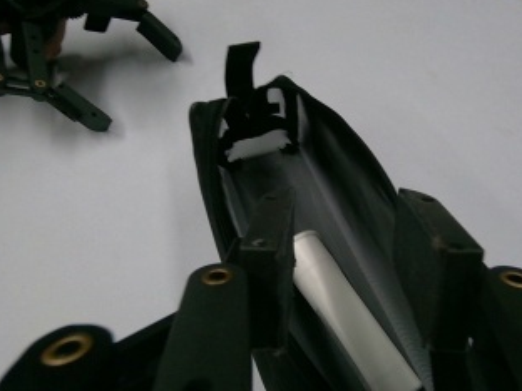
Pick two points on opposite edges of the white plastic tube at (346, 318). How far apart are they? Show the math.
Physical size ≈ 1.9 cm
Opposite edges: (331, 329), (364, 306)
Size in the image = √((364 − 331)² + (329 − 306)²) = 40 px
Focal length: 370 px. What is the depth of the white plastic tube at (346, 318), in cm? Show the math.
Depth = focal length × physical size / size in the image = 370 × 1.9 / 40 = 17.6 cm
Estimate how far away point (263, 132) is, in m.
0.242
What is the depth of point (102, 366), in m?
0.053
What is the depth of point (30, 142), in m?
0.283
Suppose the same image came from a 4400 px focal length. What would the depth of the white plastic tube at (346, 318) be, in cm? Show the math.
Depth = focal length × physical size / size in the image = 4400 × 1.9 / 40 = 209.0 cm
